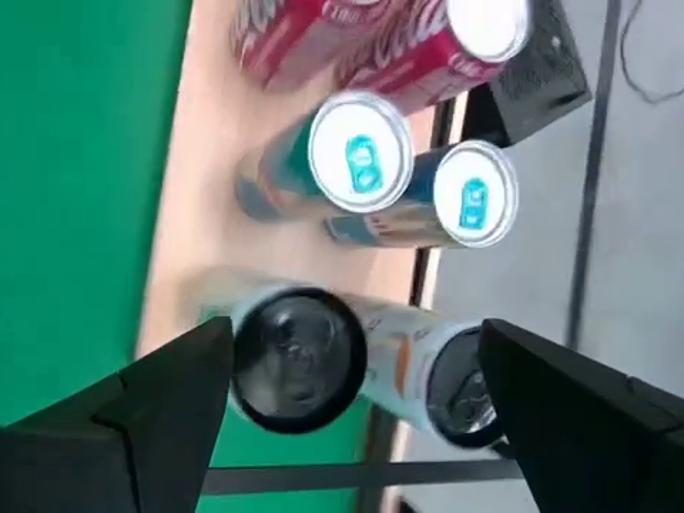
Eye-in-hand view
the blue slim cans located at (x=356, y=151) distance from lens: 20.6 centimeters
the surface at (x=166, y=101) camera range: 33.3 centimeters
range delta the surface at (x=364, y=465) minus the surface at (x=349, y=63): -10.2 centimeters
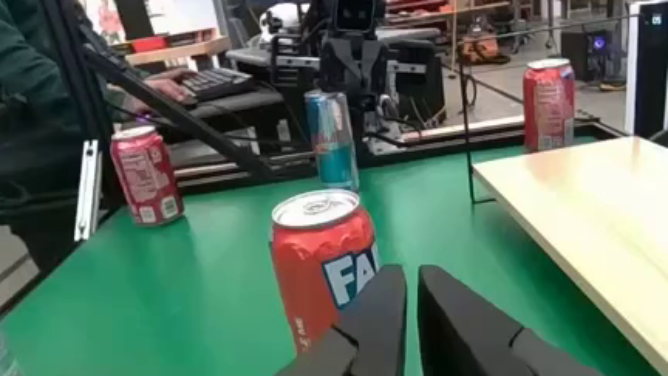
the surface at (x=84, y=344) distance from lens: 43.8 centimeters
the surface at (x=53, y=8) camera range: 67.7 centimeters
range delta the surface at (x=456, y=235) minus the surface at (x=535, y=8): -417.0 centimeters
